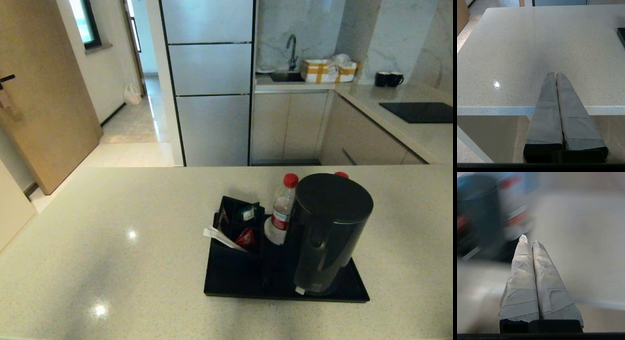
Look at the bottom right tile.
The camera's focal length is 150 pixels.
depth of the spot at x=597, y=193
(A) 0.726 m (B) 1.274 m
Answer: (A) 0.726 m
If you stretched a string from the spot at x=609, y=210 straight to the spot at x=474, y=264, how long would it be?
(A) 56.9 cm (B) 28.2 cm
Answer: (A) 56.9 cm
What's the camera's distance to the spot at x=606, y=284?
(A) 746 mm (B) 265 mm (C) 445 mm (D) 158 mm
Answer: (C) 445 mm
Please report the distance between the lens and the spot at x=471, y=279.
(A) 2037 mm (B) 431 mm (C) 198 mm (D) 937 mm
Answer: (B) 431 mm
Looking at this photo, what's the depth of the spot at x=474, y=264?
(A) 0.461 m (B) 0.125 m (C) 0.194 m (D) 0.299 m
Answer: (A) 0.461 m
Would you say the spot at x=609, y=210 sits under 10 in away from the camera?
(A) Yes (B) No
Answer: (B) No
